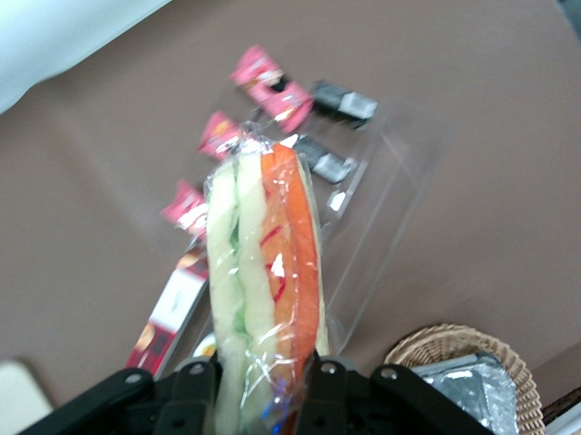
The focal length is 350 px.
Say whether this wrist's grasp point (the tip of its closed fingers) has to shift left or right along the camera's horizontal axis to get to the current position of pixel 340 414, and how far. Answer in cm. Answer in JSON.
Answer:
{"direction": "right", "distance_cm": 2.0}

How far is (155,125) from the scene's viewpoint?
1.775 feet

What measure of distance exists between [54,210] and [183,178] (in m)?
0.214

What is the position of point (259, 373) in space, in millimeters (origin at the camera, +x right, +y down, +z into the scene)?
(-12, 55, 123)

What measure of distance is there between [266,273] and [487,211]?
0.504 meters

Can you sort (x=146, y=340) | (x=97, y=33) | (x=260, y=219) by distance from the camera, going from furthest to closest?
1. (x=97, y=33)
2. (x=146, y=340)
3. (x=260, y=219)

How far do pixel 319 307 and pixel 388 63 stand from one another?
49.6cm

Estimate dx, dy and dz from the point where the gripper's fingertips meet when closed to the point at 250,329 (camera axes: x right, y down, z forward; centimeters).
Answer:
(-0.7, -1.1, -2.3)

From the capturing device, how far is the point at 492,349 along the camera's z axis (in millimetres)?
494

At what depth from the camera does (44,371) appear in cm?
55.9

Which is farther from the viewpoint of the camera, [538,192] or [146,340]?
[538,192]

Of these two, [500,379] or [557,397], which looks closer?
[500,379]

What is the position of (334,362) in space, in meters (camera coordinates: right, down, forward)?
(0.013, 0.046, 0.111)

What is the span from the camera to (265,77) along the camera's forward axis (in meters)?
0.470

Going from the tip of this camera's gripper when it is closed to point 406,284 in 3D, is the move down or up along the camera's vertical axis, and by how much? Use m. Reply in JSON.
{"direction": "down", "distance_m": 0.050}

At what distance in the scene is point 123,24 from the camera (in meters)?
0.535

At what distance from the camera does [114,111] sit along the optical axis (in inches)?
21.30

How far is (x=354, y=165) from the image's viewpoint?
0.538 meters

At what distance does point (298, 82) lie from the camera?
0.535 meters

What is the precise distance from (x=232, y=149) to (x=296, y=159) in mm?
318

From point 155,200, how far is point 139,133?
0.107 m

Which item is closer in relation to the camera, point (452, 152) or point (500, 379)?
point (500, 379)

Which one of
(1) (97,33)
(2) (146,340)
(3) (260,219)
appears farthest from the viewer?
(1) (97,33)

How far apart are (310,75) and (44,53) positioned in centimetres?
39.1

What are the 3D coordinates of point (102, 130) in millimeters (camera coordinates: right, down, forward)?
(-300, -136, 542)

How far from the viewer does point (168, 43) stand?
53.6 centimetres

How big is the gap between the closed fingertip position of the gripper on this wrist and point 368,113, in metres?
0.309
